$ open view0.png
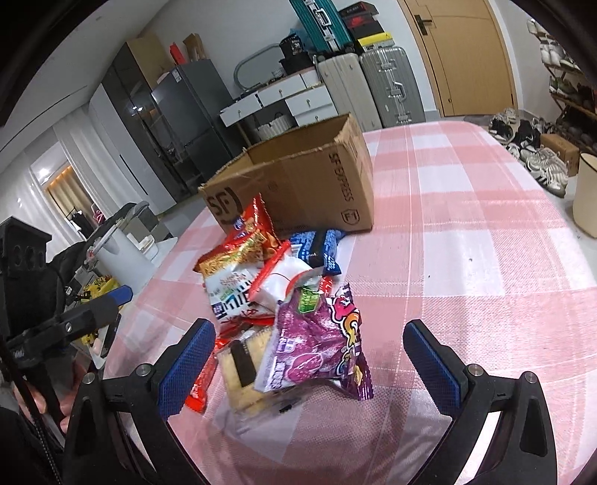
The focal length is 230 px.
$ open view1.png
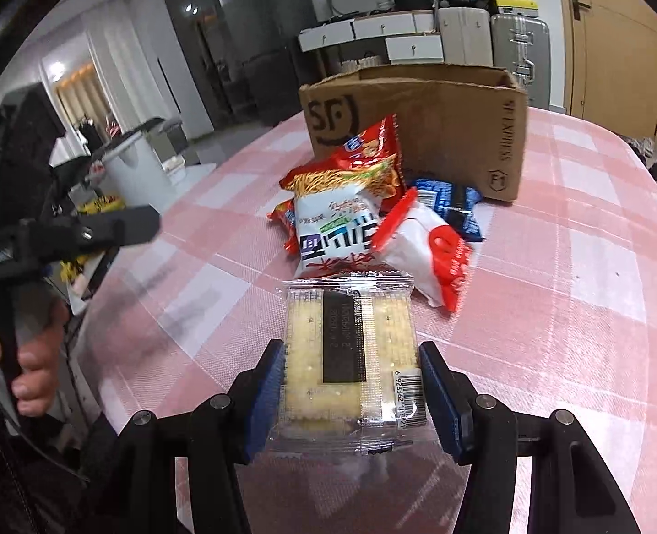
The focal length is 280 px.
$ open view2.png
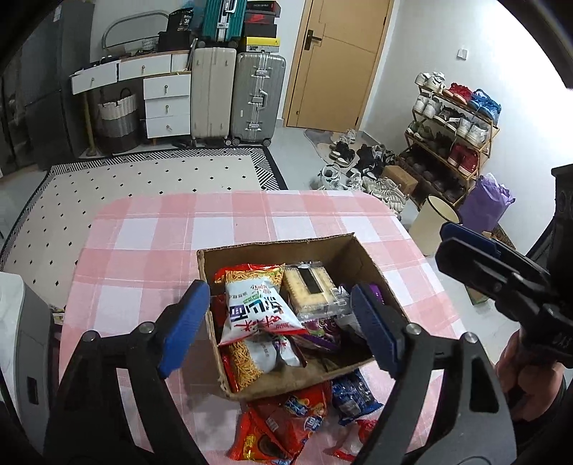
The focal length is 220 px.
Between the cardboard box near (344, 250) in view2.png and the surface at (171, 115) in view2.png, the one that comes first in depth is the cardboard box near (344, 250) in view2.png.
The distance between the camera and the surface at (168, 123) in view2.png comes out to 1754 mm.
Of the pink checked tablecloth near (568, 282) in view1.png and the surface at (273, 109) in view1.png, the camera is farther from the surface at (273, 109) in view1.png.
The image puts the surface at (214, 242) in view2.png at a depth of 453 mm.
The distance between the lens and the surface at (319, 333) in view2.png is 291 mm.
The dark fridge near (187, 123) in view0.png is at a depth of 2109 mm.
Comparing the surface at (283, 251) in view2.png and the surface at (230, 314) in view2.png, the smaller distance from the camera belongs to the surface at (230, 314) in view2.png.
